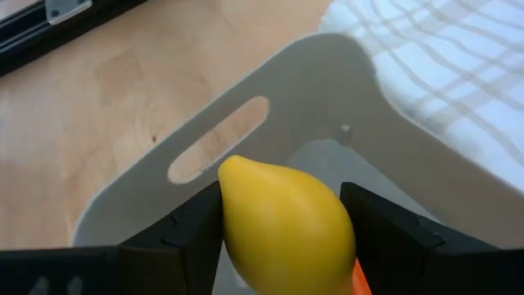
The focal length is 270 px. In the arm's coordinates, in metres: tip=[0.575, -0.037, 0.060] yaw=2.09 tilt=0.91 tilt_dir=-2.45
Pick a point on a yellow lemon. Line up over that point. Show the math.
Yellow lemon: pixel (282, 221)
Spot straight below the gripper: (288, 196)
Offset right in the picture ≈ 0.001 m
Offset up in the picture ≈ -0.018 m
Picture right, in the arm's axes = (cos(yaw), sin(yaw)) = (cos(2.09), sin(2.09)) = (-0.496, 0.868)
Picture up, in the arm's axes = (-sin(yaw), cos(yaw)) = (-0.868, -0.496)
Move = offset right × picture right + offset up × picture up = 0.001 × (-0.496, 0.868) + (-0.018) × (-0.868, -0.496) = (0.015, 0.010) m
Goal = tip + move = (0.575, -0.037) + (0.015, 0.010) = (0.590, -0.027) m
Length of the move = √(0.015² + 0.010²) = 0.018 m
Lined up before the move (within 0.02 m)? 0.018 < 0.02, so yes
